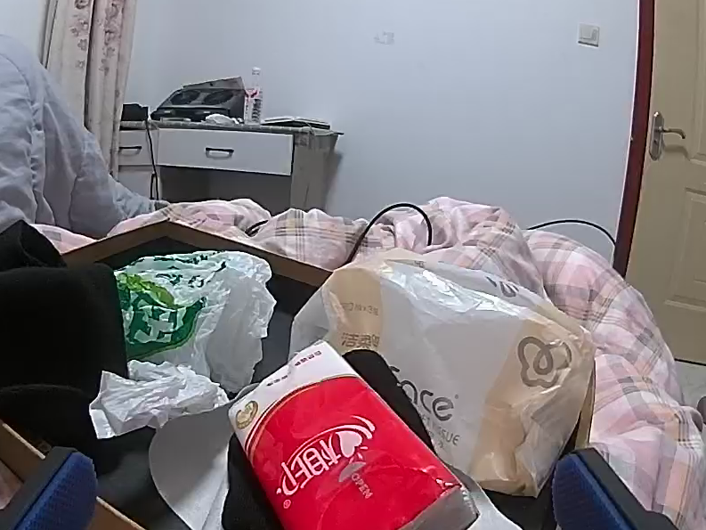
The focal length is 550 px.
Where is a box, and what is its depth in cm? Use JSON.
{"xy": [133, 525], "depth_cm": 14.7}
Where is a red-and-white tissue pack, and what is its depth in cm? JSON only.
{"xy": [365, 505], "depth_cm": 14.9}
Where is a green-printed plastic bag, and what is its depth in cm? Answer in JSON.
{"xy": [197, 312], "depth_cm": 25.2}
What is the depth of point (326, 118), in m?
2.278
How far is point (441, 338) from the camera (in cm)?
23.7
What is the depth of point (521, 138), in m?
2.044
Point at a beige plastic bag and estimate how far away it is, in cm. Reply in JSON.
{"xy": [493, 368], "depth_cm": 22.7}
